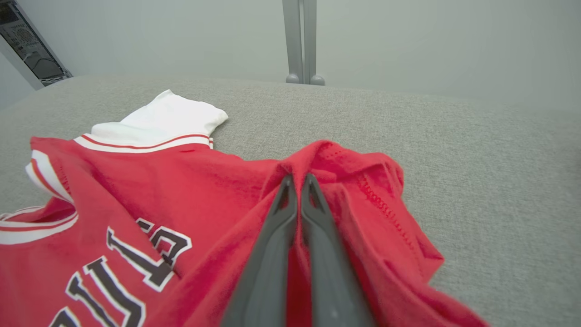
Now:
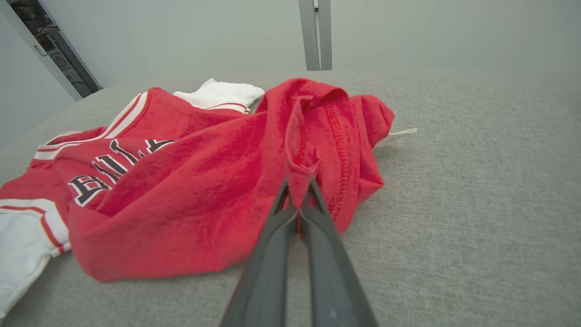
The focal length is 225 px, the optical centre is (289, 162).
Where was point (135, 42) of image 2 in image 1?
[102, 25]
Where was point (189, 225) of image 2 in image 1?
out of view
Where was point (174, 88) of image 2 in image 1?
[127, 95]
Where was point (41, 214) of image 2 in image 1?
out of view
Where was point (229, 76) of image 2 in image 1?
[193, 84]
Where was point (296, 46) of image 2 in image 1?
[278, 46]
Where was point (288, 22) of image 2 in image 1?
[270, 20]
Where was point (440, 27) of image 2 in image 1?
[430, 40]
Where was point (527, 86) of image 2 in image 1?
[517, 134]
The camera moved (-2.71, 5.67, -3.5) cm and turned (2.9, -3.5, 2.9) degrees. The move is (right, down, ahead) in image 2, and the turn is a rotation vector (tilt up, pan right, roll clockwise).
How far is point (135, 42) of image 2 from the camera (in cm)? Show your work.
Match in image 1: (102, 25)
Lens distortion: too large to triangulate
Depth ≈ 77.5 cm
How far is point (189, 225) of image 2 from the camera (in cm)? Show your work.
Match in image 1: out of view, so can't triangulate
Depth ≈ 13.5 cm
